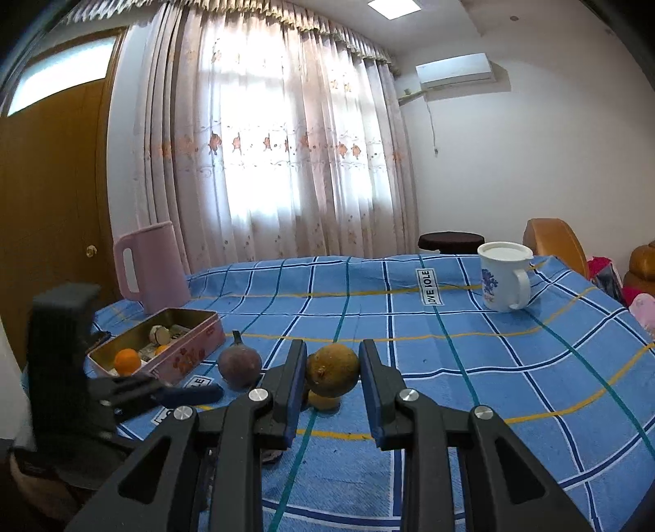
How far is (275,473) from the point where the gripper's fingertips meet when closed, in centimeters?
12.0

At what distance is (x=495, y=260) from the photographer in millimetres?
321

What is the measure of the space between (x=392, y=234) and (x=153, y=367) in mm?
2199

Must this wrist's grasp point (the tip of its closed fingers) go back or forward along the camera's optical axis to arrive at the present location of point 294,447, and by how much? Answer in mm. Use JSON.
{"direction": "forward", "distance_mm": 46}

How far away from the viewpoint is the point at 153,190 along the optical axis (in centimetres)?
89.9

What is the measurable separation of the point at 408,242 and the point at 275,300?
7.075 ft

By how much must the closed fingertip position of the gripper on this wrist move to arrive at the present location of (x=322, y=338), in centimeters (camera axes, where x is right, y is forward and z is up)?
(-1.2, 22.1, -4.4)

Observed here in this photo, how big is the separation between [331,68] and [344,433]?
2293mm

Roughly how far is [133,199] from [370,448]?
1.25m

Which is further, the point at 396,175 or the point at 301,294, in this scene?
the point at 396,175

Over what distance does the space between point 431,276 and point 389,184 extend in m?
1.93

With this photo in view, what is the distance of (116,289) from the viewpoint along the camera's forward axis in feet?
3.01

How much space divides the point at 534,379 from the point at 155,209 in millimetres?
1333

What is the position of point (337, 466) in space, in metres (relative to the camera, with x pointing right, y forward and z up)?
(0.005, 0.151, -0.139)

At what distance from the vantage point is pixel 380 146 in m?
2.01

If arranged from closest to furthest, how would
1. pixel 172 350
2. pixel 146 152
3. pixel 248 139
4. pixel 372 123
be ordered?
pixel 172 350
pixel 146 152
pixel 248 139
pixel 372 123

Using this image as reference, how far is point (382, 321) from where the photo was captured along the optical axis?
0.37 metres

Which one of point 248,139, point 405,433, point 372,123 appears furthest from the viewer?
point 372,123

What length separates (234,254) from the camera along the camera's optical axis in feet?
4.11

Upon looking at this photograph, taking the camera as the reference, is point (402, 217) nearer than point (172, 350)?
No

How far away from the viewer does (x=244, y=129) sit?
1186mm

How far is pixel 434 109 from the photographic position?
6.578ft

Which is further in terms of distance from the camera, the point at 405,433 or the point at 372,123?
the point at 372,123

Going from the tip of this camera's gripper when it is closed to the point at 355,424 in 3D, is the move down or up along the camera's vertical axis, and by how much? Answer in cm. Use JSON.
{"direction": "down", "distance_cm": 8.8}

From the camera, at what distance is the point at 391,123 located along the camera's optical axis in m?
2.08

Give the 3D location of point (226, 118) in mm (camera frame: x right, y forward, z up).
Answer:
(-575, 1091, 905)

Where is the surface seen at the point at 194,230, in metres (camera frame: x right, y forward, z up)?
(-0.677, 1.103, 0.257)
